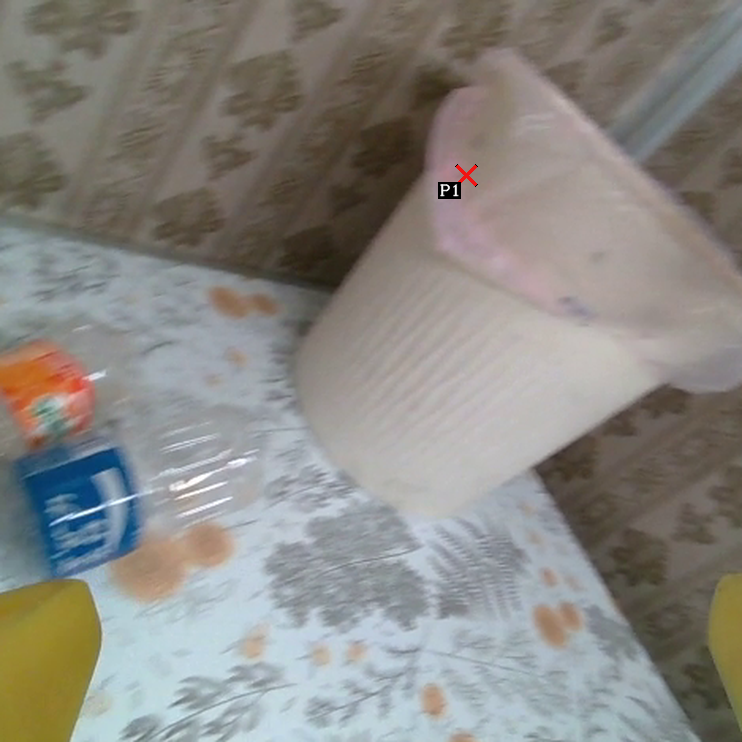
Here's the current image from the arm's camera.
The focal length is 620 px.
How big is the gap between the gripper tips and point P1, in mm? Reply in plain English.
I estimate 321 mm.
